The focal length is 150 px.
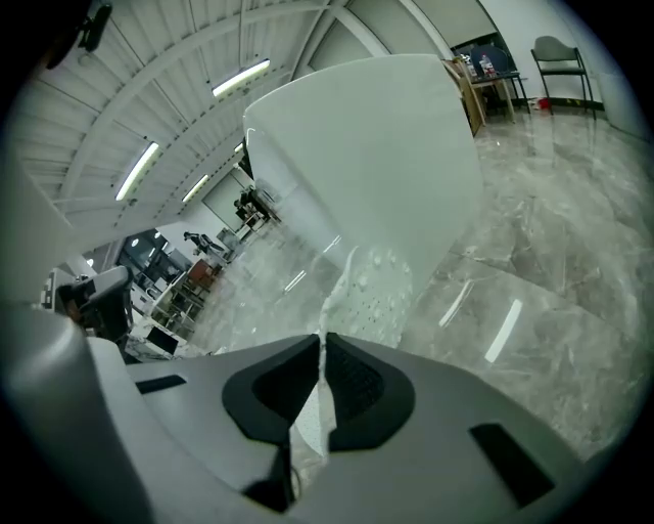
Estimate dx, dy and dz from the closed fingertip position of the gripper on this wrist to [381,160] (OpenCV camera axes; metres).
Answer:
(0.113, -0.241, 0.150)

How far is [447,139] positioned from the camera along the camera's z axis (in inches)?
12.06

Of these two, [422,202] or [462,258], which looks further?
[462,258]

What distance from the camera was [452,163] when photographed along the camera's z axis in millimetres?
340

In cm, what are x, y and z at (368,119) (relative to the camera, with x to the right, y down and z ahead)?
(7.6, -25.0, 21.6)

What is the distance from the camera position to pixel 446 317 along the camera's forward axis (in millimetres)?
344

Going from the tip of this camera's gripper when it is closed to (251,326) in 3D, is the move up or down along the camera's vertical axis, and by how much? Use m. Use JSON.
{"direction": "down", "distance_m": 0.433}

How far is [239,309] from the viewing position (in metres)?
1.338

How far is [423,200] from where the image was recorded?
330mm

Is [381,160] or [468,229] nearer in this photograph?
[381,160]

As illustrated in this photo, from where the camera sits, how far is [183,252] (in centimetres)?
445.2

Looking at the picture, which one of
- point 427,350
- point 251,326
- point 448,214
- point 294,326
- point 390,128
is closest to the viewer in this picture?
point 390,128

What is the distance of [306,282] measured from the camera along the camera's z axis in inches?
35.41

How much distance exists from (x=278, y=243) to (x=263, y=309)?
106.2 cm

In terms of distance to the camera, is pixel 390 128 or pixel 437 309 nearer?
pixel 390 128

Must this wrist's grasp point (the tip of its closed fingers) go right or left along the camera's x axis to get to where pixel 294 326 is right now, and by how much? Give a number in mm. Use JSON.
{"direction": "left", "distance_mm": 146}

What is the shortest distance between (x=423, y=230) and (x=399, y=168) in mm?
179

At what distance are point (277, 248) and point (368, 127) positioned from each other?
1706 millimetres

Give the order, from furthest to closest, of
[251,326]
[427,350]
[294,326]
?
[251,326]
[294,326]
[427,350]

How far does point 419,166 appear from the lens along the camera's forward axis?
29.4cm

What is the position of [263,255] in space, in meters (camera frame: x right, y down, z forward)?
(-0.872, -0.040, 2.042)

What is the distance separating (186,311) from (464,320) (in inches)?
150.91

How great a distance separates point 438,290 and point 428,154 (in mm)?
383

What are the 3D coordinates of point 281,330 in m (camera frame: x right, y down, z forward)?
(-0.236, 0.380, 0.754)

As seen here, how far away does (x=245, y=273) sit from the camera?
2.026m

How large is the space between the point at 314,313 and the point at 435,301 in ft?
1.640

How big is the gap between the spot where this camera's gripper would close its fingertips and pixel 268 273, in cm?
142.2
